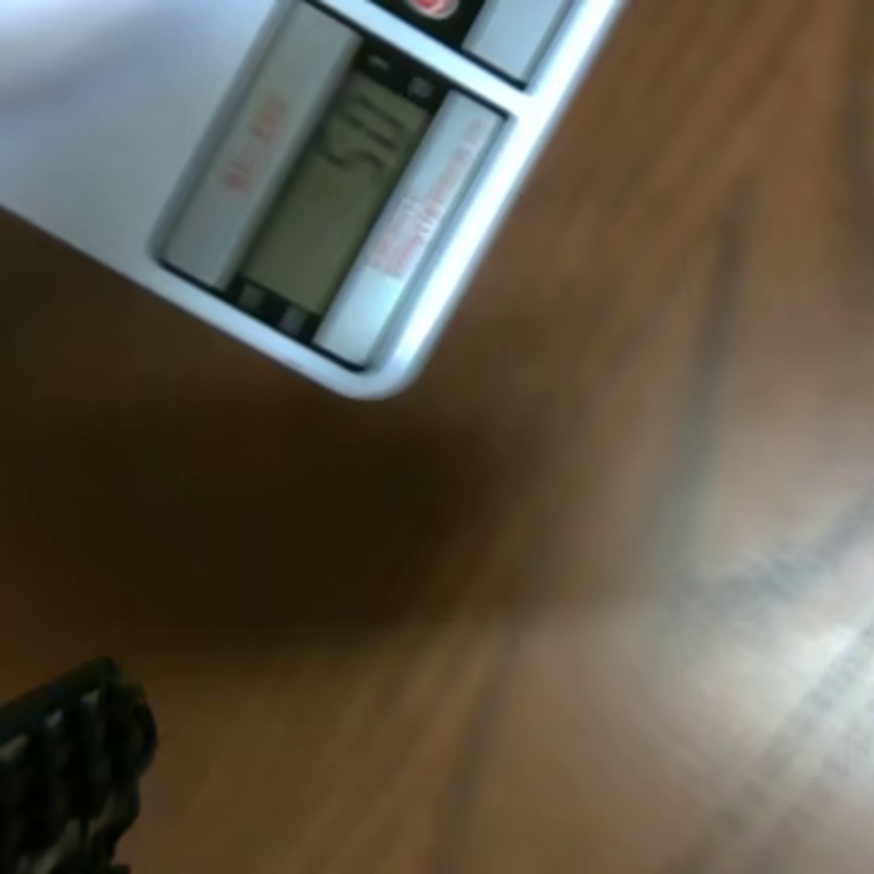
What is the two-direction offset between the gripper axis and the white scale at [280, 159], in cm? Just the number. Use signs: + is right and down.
[-5.3, -5.1]
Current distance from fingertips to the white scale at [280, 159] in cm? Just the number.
13.4
